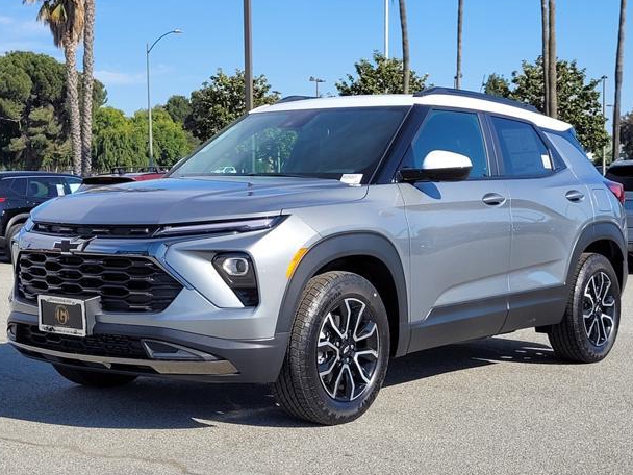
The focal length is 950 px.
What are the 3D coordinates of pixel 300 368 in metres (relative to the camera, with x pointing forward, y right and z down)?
(4.78, -0.08, 0.66)

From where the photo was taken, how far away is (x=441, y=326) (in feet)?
18.5

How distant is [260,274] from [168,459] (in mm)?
976

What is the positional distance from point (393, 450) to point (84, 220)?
1.93 m

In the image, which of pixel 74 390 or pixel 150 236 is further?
pixel 74 390

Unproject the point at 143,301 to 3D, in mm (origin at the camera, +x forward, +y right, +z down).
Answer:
(4646, -845, 312)

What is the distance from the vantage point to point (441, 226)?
5.58 metres

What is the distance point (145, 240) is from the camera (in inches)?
182

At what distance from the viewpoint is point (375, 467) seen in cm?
440

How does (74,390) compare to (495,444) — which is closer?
(495,444)

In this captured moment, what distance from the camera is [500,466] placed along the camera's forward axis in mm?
4439

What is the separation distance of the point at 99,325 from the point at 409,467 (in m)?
1.66

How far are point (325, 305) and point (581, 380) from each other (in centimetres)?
243

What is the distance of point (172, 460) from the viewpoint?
4.48m

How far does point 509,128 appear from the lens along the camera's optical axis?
6.57 meters

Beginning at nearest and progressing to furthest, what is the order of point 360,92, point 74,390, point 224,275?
point 224,275
point 74,390
point 360,92

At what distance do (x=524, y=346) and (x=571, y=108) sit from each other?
41.8m

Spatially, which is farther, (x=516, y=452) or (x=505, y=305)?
(x=505, y=305)

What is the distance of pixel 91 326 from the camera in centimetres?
472

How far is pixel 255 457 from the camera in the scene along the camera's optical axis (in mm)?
4533

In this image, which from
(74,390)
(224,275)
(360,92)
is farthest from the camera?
(360,92)

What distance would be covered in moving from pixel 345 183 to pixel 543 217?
1.77m

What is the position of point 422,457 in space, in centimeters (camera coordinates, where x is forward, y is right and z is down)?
(456, 51, 106)
